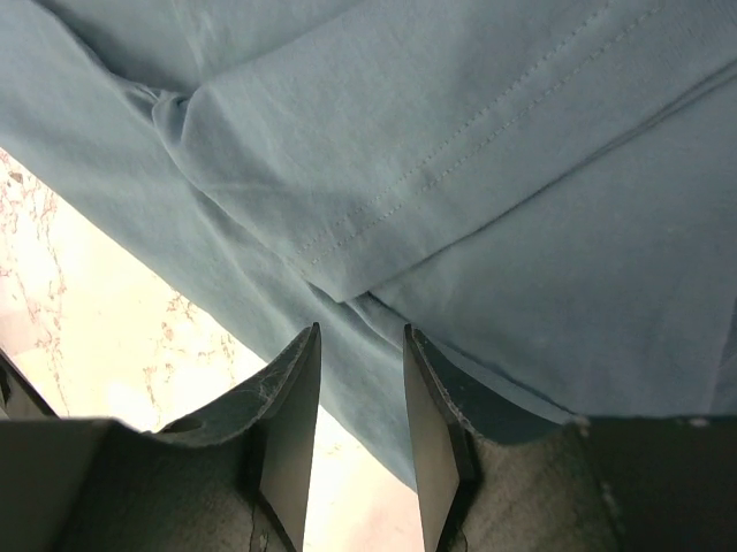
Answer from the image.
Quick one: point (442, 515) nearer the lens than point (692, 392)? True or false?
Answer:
True.
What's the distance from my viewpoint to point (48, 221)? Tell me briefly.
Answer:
The camera sees point (48, 221) at a depth of 34.0 centimeters.
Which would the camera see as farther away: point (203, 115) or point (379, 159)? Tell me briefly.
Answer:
Comparing point (379, 159) and point (203, 115), the more distant object is point (203, 115).
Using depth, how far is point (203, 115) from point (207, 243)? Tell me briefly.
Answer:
distance from point (203, 115) to point (207, 243) is roughly 7.1 centimeters
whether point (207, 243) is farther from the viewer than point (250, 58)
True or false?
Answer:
True.
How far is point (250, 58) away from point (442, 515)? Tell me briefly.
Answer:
The segment joining point (250, 58) and point (442, 515) has a length of 16.9 centimeters.
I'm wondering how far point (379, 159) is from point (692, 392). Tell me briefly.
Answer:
The distance of point (692, 392) from point (379, 159) is about 11.6 centimeters.
